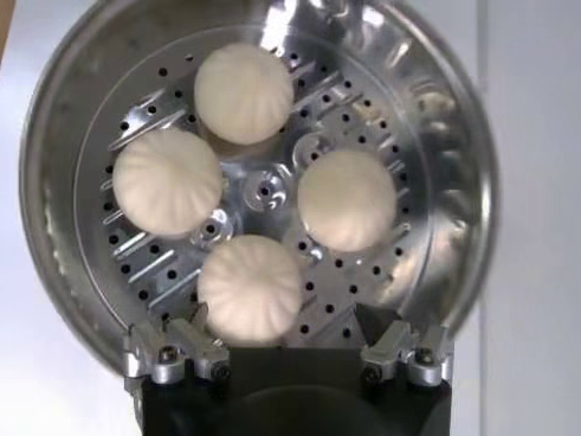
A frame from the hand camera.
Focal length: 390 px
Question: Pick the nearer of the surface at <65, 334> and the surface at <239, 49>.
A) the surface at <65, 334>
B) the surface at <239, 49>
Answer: B

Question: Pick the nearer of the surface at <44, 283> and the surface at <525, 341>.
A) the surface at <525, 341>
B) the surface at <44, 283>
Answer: B

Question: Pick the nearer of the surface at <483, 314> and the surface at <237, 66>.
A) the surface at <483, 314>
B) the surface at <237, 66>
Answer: B

